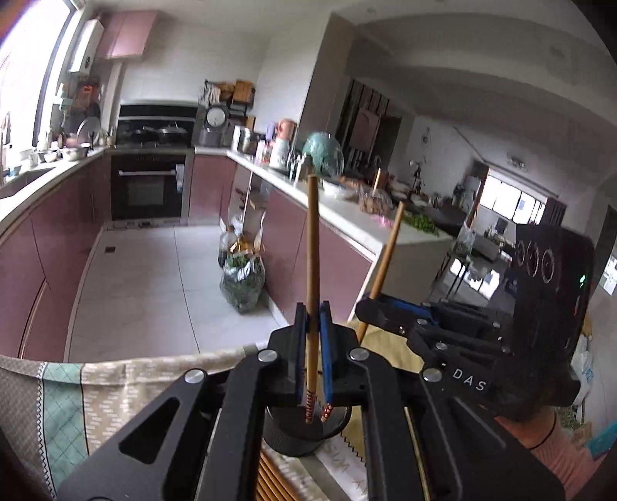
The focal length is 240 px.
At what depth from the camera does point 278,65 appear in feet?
6.063

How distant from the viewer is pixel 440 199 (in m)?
4.868

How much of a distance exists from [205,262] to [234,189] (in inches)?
27.12

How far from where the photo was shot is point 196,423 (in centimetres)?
4.8

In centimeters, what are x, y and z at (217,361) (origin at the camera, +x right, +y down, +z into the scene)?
(-14.3, 17.3, 31.4)

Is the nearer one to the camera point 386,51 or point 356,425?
point 356,425

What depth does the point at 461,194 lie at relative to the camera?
201.57 inches

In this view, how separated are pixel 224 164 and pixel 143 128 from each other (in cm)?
96.1

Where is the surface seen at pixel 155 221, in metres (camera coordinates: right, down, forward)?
(-1.533, -0.265, 1.974)

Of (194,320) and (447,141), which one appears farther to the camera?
(447,141)

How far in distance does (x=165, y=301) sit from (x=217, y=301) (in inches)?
13.87

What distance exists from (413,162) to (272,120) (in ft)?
11.020

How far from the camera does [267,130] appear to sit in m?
1.795

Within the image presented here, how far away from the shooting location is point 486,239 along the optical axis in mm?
3640

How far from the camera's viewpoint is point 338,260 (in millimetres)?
872

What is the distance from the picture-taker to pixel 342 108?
10.157 feet
